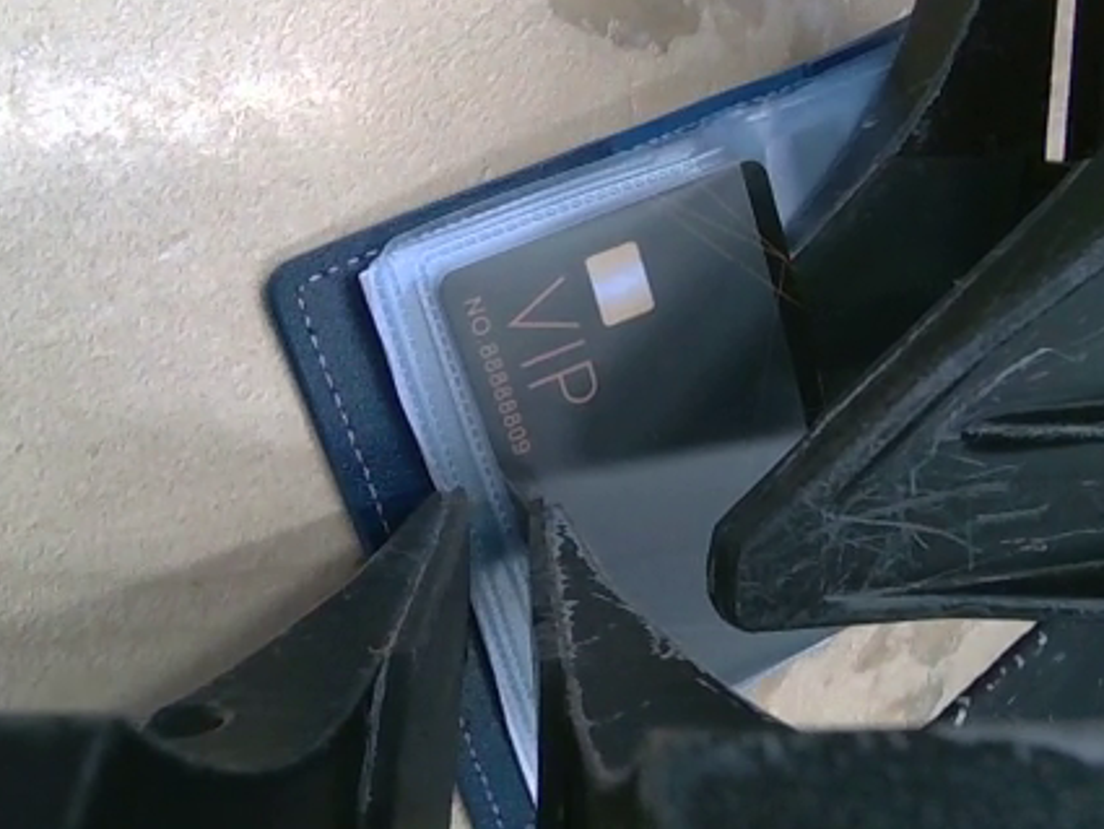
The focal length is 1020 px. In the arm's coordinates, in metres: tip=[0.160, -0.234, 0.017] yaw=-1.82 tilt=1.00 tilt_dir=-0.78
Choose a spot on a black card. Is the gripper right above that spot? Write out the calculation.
Black card: at (611, 385)
Spot straight below the gripper: (490, 520)
Gap right in the image ≈ 0.019 m
Gap up in the image ≈ 0.019 m
Image right, in the arm's axes = (cos(yaw), sin(yaw)) = (cos(-1.82), sin(-1.82)) = (-0.247, -0.969)
Image up, in the arm's axes = (-sin(yaw), cos(yaw)) = (0.969, -0.247)
Move = gap right * image right + gap up * image up = 0.019 * (-0.247, -0.969) + 0.019 * (0.969, -0.247) = (0.014, -0.023) m
New position = tip + move = (0.160, -0.234) + (0.014, -0.023) = (0.174, -0.257) m
Distance to move = sqrt(0.014^2 + (-0.023)^2) = 0.027 m
Lined up (within 0.02 m)? 0.027 >= 0.02, so no
